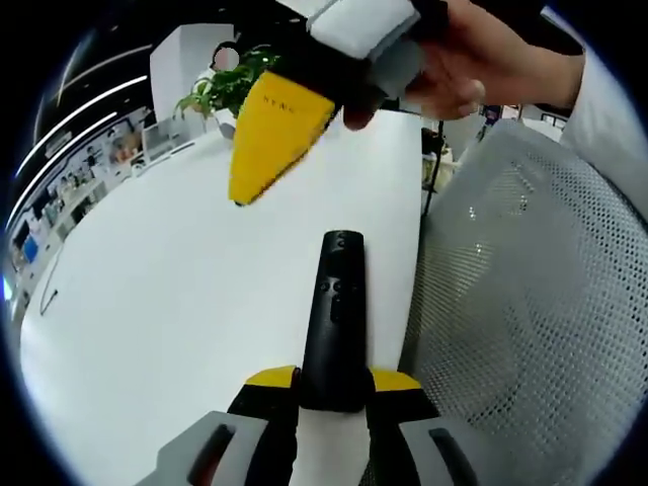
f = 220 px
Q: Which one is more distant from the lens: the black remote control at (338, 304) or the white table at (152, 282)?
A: white table
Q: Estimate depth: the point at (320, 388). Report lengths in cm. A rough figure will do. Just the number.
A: 10
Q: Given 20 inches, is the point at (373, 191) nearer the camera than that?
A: yes
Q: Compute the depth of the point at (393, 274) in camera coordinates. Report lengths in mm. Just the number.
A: 179
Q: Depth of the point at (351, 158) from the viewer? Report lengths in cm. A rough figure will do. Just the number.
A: 38
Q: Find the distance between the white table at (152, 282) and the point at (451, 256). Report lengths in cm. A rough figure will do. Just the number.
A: 31
